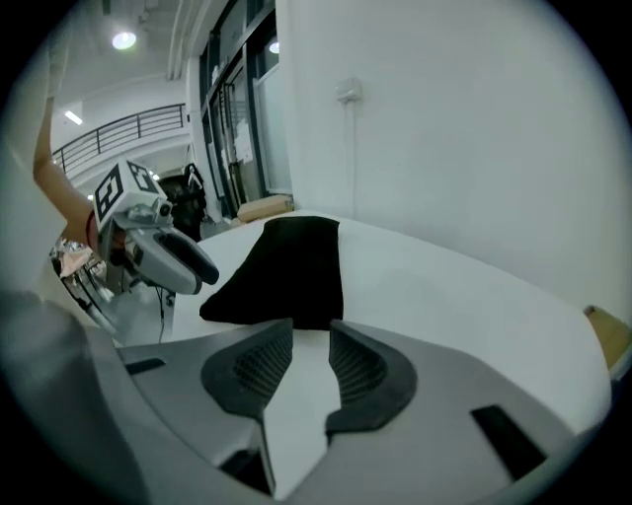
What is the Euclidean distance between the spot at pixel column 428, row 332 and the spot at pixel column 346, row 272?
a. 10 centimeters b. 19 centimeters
b
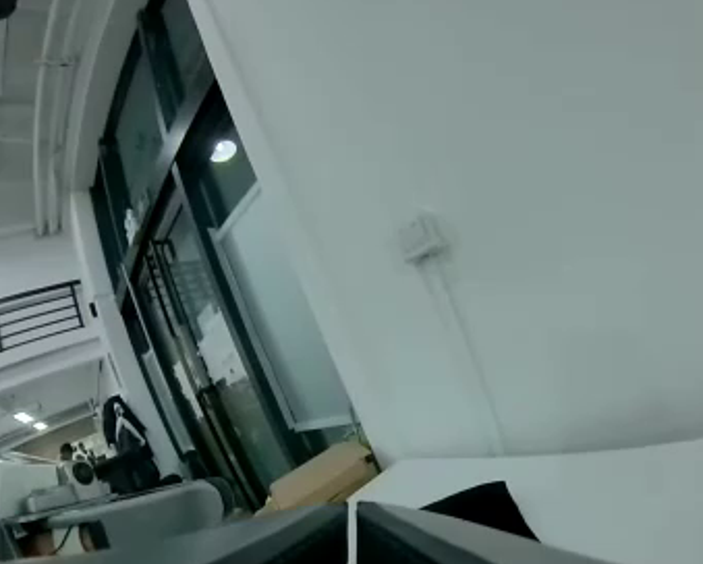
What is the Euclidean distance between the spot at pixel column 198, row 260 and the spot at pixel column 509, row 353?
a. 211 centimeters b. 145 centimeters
a
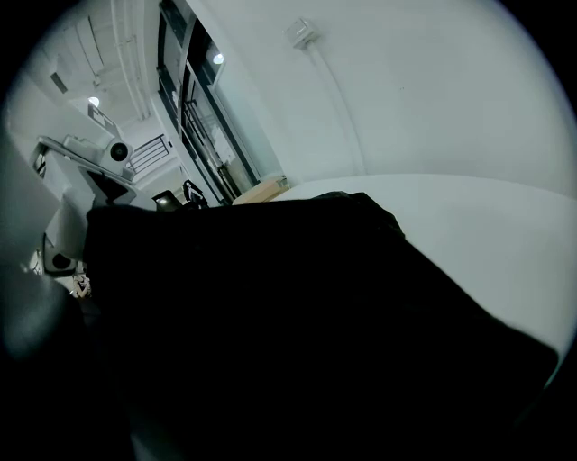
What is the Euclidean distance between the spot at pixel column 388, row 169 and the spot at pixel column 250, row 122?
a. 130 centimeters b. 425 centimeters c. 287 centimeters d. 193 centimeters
a
